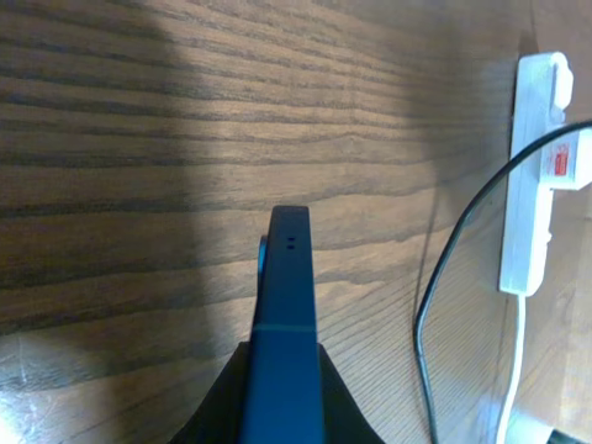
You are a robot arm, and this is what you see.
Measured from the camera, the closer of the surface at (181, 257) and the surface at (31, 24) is the surface at (31, 24).
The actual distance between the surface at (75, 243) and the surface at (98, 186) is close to 1.6 centimetres.
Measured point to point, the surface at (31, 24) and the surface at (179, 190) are 5.4 centimetres apart.
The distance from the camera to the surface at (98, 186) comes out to 10.4 centimetres.
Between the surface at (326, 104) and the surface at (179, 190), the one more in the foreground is the surface at (179, 190).
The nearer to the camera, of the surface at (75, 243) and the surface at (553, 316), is the surface at (75, 243).
